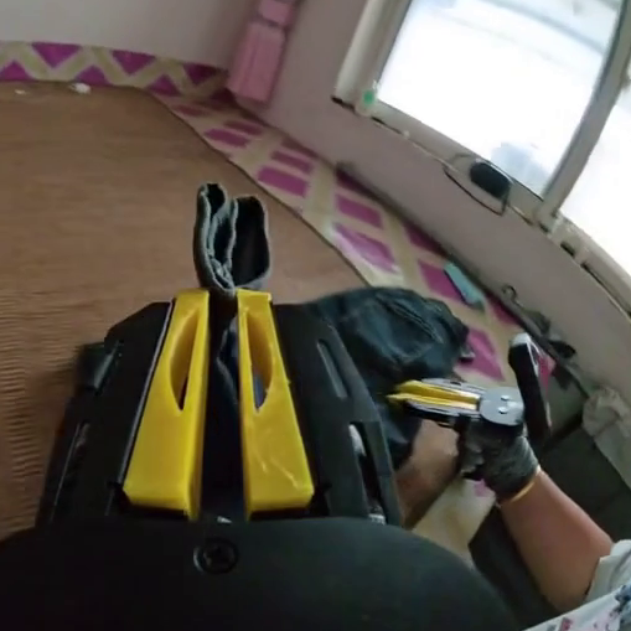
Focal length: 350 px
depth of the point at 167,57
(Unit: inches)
50.9 inches.
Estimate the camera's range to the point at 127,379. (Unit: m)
0.077 meters.
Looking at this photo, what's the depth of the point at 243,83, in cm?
141.1 centimeters.
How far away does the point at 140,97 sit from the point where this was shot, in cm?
117.0 centimeters.
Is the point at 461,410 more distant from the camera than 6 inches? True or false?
True.
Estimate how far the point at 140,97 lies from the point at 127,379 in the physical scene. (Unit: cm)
158.6 centimeters.
